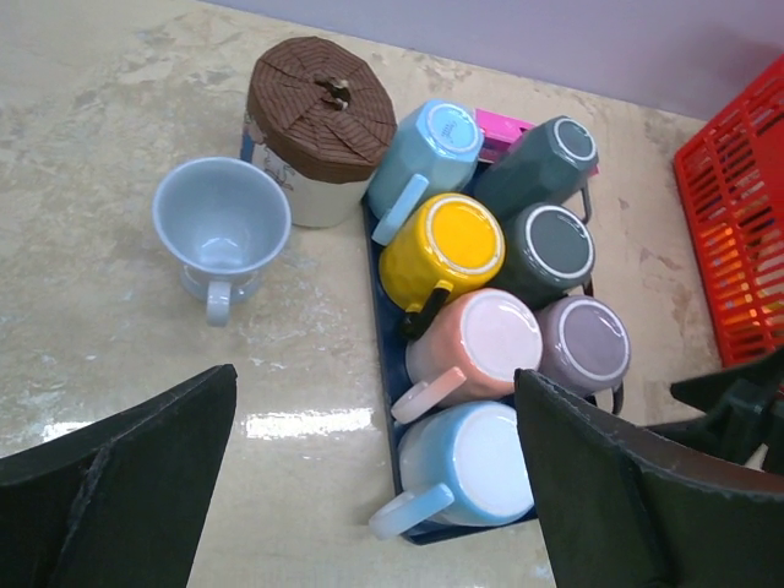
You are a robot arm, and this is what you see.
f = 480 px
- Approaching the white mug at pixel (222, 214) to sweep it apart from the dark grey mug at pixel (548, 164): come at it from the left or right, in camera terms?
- right
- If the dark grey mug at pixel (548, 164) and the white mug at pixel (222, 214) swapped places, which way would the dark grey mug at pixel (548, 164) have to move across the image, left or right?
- left
